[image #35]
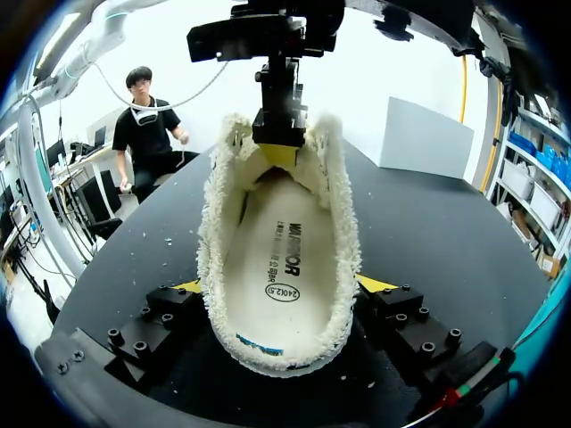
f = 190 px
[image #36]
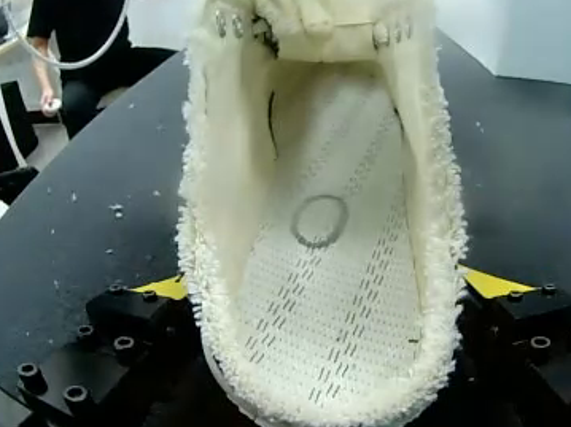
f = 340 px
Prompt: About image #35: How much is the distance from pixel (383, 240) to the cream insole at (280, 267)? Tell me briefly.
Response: approx 11.1 cm

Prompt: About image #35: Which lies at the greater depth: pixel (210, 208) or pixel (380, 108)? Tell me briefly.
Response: Probably pixel (380, 108).

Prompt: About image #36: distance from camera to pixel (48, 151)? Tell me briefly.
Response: It's 175.4 cm away.

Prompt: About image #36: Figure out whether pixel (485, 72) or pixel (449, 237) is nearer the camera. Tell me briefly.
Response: Pixel (449, 237) sits closer.

